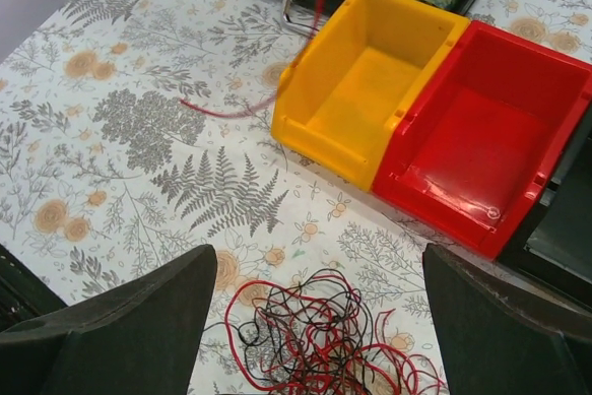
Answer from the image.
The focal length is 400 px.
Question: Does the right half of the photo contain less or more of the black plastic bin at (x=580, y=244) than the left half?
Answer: More

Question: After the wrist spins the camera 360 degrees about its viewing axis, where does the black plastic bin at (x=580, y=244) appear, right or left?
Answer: Right

